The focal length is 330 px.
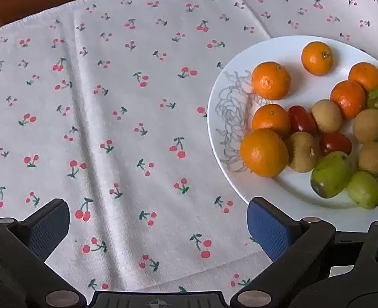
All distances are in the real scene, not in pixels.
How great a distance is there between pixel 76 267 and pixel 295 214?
0.514 feet

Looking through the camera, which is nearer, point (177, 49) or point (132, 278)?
point (132, 278)

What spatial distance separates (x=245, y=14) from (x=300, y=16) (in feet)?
0.215

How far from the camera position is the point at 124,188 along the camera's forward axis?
0.790 feet

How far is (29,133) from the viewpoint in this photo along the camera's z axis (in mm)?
266

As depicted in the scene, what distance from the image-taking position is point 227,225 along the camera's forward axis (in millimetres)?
228

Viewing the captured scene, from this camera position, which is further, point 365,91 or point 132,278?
point 365,91

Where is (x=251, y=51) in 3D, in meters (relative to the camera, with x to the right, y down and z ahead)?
(0.060, -0.095, 0.292)

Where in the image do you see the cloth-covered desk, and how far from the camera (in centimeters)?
[115,106], 27.8 centimeters

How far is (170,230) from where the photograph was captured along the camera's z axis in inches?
8.93

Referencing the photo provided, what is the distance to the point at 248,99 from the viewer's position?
0.891ft

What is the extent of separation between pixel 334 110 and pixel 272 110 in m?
0.055

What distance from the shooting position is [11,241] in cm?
8.1

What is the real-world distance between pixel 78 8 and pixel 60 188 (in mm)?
225

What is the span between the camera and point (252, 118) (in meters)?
0.265

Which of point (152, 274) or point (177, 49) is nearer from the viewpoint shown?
point (152, 274)

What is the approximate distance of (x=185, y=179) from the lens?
0.806ft

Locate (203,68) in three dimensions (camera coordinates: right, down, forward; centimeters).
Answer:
(1.4, -7.9, 30.0)
